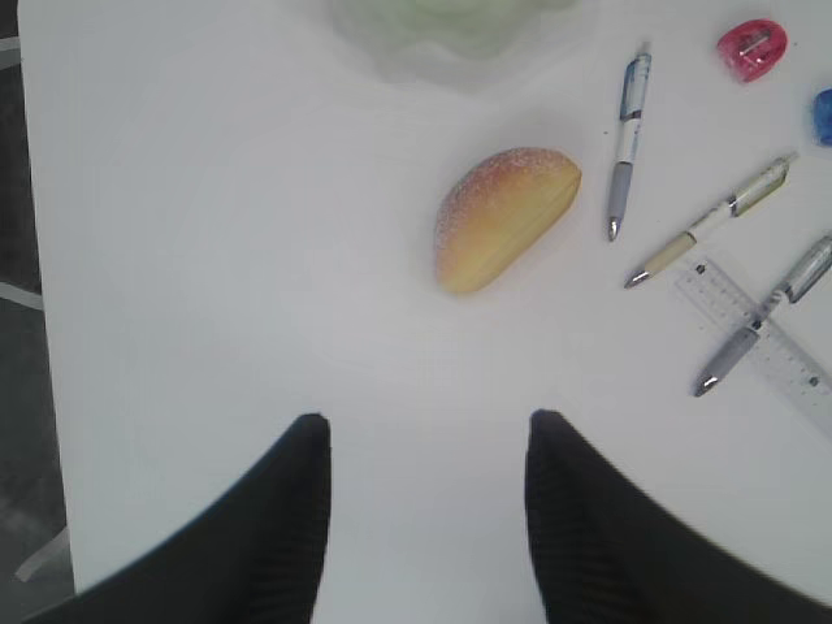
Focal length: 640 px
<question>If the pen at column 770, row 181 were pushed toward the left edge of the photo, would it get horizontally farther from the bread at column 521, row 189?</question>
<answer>No.</answer>
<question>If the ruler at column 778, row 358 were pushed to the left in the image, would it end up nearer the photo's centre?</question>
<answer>Yes.</answer>
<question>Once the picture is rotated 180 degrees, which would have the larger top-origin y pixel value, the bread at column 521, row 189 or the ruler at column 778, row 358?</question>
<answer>The bread.</answer>
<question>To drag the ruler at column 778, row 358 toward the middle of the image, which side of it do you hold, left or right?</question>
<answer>Left.</answer>
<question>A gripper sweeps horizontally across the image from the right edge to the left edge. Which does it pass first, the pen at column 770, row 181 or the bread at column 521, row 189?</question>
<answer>The pen.</answer>
